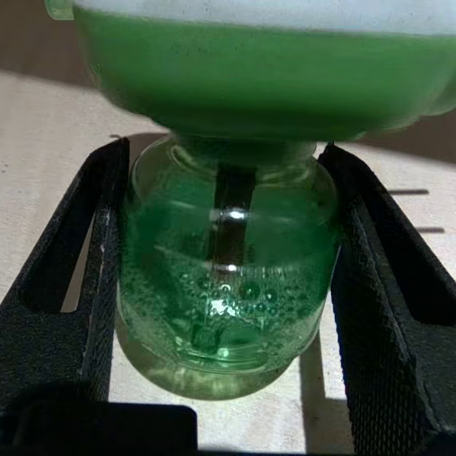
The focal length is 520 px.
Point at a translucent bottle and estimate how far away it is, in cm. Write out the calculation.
Position in the image: (229, 251)
Edges: (124, 252), (331, 268)
Size in the image = sqrt((331 - 124)^2 + (268 - 252)^2) = 208 px
Physical size: about 4.3 cm
Depth = focal length * physical size / size in the image = 520 * 4.3 / 208 = 10.8 cm
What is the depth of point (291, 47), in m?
0.070
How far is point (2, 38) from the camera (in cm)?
18.2
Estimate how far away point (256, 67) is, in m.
0.072
